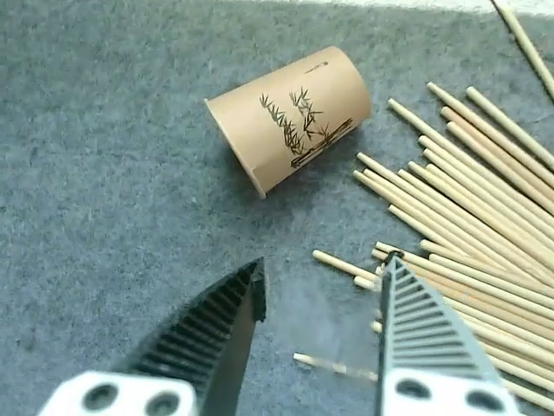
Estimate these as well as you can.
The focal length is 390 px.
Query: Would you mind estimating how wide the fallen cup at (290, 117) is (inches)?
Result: 2.2 inches
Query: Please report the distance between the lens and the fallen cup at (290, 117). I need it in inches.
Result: 8.9 inches
